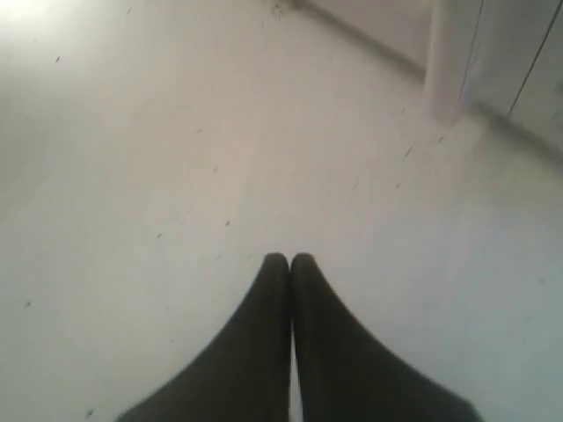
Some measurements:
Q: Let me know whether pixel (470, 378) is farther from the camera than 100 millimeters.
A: yes
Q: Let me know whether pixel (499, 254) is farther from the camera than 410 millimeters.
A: no
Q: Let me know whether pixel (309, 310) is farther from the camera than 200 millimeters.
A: no
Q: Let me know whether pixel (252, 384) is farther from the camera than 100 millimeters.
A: no
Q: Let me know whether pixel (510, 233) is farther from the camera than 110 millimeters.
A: yes
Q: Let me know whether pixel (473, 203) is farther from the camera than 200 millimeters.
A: yes
